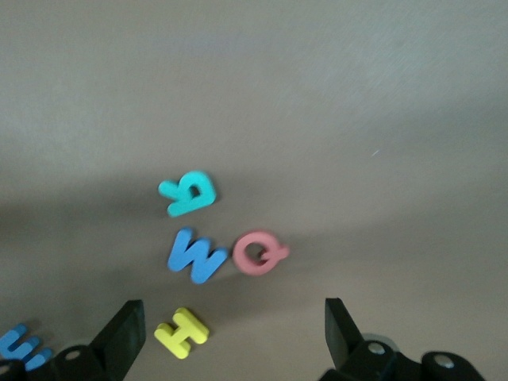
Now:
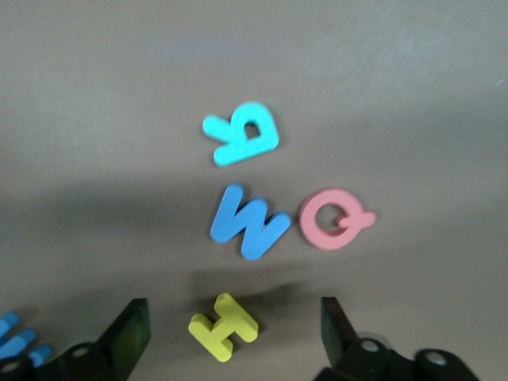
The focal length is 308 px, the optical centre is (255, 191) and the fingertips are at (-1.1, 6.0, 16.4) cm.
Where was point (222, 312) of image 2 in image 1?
[180, 321]
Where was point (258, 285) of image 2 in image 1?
[206, 301]
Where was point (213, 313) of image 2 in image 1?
[173, 322]
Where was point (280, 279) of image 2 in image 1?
[222, 296]
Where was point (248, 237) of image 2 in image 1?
[196, 267]
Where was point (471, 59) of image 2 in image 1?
[352, 138]
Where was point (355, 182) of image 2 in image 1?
[273, 227]
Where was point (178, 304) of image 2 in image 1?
[147, 316]
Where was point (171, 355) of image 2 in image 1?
[143, 355]
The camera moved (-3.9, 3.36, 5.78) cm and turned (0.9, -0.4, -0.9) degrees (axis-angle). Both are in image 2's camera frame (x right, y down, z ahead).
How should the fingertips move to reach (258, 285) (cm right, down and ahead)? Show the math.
Match in image 1: (206, 301)
Lens distortion: small
Corrected for the turn = (206, 301) rotated by (-0.9, 0.4, 0.9) degrees = (206, 306)
Disparity in x = 206 - 258 = -52 px
Pixels from centre = 206 - 255 = -49 px
Depth = (focal length × move right - pixels from centre × move ahead) / disparity = (308 × (-3.9) - (-49) × 5.78) / (-52) = (-1201.2 - (-283.22)) / (-52) = -917.98 / (-52) = 17.7 cm
Right of the camera = (x - centre x) × depth / focal length = (258 - 255) × 17.7 / 308 = 0.2 cm
Down from the camera = (y - centre y) × depth / focal length = (285 - 191) × 17.7 / 308 = 5.4 cm
From the fingertips = (right, down, depth) - fingertips = (0.2, 5.4, 17.7) - (-1.1, 6.0, 16.4) = (1.3, -0.6, 1.3) cm
Would closing now pinch that exact spot? maybe
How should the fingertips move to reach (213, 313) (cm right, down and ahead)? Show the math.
Match in image 1: (173, 322)
Lens distortion: small
Corrected for the turn = (173, 322) rotated by (-0.9, 0.4, 0.9) degrees = (173, 326)
Disparity in x = 173 - 213 = -40 px
Pixels from centre = 173 - 255 = -82 px
Depth = (focal length × move right - pixels from centre × move ahead) / disparity = (308 × (-3.9) - (-82) × 5.78) / (-40) = (-1201.2 - (-473.96)) / (-40) = -727.24 / (-40) = 18.2 cm
Right of the camera = (x - centre x) × depth / focal length = (213 - 255) × 18.2 / 308 = -2.5 cm
Down from the camera = (y - centre y) × depth / focal length = (313 - 191) × 18.2 / 308 = 7.2 cm
From the fingertips = (right, down, depth) - fingertips = (-2.5, 7.2, 18.2) - (-1.1, 6.0, 16.4) = (-1.4, 1.2, 1.8) cm
Would closing now pinch that exact spot? no
